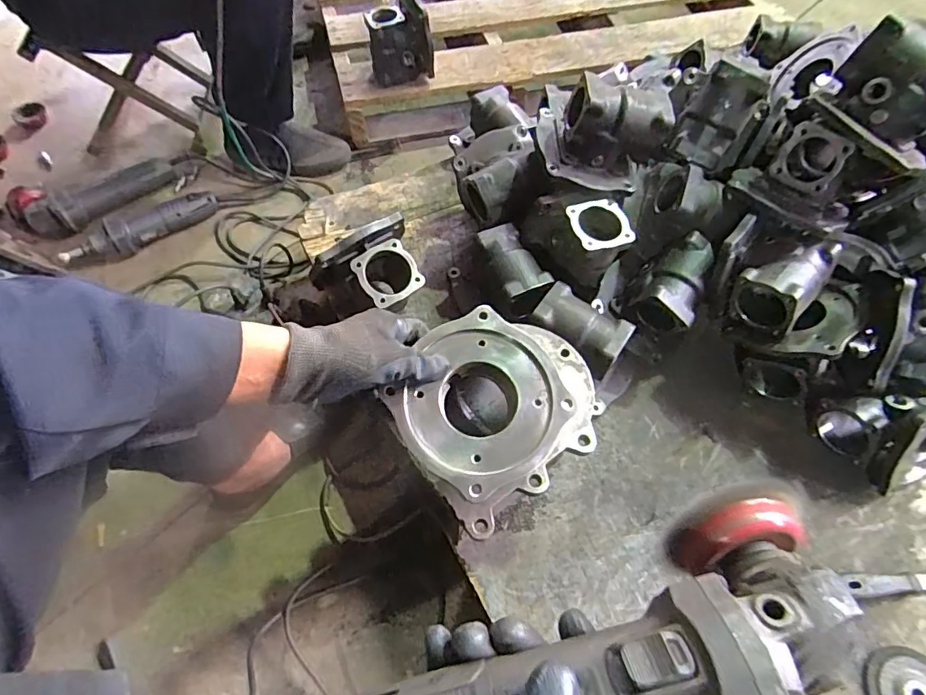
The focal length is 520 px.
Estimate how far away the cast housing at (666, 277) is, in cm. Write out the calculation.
Endpoints: (705, 237), (627, 316)
Real size ≈ 15.5 cm
Size in the image = √((705 − 627)² + (316 − 237)²) = 111 px
Distance = focal length × real size ÷ size in the image = 520 × 15.5 ÷ 111 = 72.6 cm
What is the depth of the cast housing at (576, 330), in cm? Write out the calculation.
Endpoints: (541, 299), (619, 356)
Real size ≈ 13.2 cm
Size in the image = √((619 − 541)² + (356 − 299)²) = 97 px
Distance = focal length × real size ÷ size in the image = 520 × 13.2 ÷ 97 = 70.8 cm
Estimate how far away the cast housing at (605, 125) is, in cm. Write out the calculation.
Endpoints: (534, 132), (672, 132)
Real size ≈ 18.9 cm
Size in the image = 672 − 534 = 138 px
Distance = focal length × real size ÷ size in the image = 520 × 18.9 ÷ 138 = 71.2 cm
